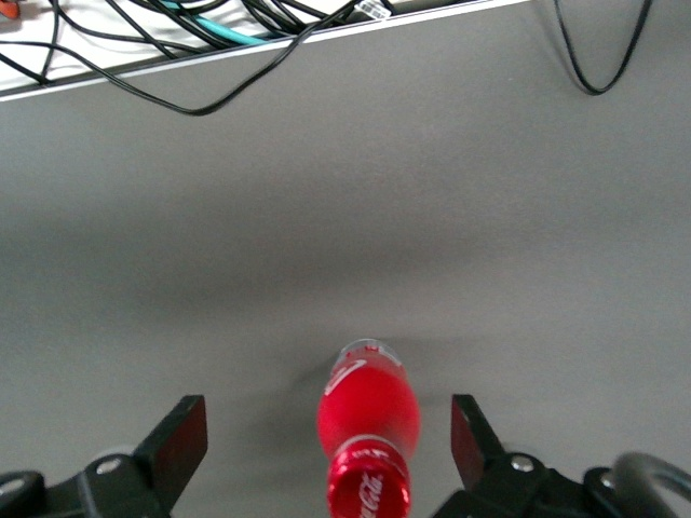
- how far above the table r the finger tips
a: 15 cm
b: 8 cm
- a
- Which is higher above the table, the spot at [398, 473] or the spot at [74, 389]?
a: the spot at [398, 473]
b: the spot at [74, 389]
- a
